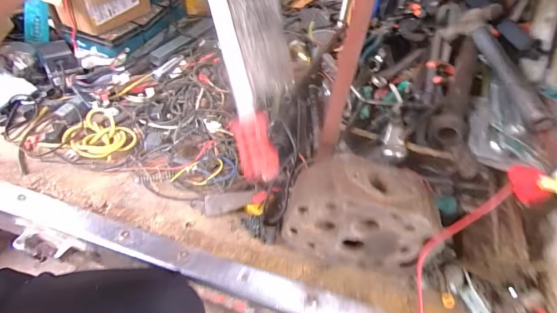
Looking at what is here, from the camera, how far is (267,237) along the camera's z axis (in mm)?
516

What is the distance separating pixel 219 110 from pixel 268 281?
1.139 feet

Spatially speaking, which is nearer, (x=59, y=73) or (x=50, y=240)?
(x=50, y=240)

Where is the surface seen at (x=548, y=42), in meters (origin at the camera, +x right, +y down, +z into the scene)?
(0.513, -0.216, 0.634)

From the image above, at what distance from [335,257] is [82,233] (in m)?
0.399

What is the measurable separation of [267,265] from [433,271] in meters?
0.250

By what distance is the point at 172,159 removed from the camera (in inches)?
24.75

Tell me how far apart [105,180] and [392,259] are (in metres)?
0.494

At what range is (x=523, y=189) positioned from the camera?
0.461 m

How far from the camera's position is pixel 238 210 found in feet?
1.861

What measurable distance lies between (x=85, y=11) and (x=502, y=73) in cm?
81.6

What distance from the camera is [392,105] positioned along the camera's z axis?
61.4 cm

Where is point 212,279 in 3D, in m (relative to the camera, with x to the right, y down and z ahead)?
(-0.099, 0.184, 0.500)

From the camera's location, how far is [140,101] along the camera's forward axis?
0.717 meters

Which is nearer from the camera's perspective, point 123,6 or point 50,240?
point 50,240

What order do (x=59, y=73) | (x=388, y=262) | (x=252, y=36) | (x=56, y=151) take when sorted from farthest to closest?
(x=59, y=73) → (x=56, y=151) → (x=388, y=262) → (x=252, y=36)

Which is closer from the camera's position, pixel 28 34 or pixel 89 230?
pixel 89 230

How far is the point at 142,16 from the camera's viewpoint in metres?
0.819

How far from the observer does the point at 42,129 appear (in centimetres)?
65.5

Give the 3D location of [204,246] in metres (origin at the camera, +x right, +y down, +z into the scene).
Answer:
(-0.115, 0.141, 0.521)

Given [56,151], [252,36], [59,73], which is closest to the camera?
[252,36]

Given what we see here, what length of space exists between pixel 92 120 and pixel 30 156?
0.123m

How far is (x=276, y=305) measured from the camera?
479mm
